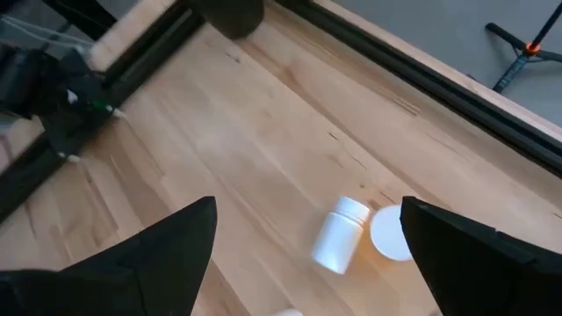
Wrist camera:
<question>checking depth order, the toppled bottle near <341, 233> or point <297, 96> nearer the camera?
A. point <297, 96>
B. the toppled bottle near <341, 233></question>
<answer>B</answer>
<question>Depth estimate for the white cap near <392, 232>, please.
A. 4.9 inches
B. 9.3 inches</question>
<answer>B</answer>
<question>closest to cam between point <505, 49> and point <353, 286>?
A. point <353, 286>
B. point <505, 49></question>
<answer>A</answer>
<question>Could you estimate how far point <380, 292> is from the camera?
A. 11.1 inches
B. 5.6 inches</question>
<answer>A</answer>
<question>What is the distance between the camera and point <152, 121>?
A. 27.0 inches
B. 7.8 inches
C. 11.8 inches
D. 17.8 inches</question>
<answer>D</answer>
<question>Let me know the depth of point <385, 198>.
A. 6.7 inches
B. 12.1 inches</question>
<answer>B</answer>
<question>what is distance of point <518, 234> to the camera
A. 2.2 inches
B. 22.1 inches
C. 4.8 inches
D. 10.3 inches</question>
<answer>D</answer>
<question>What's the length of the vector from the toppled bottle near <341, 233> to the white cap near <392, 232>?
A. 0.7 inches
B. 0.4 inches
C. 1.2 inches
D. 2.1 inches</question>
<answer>D</answer>
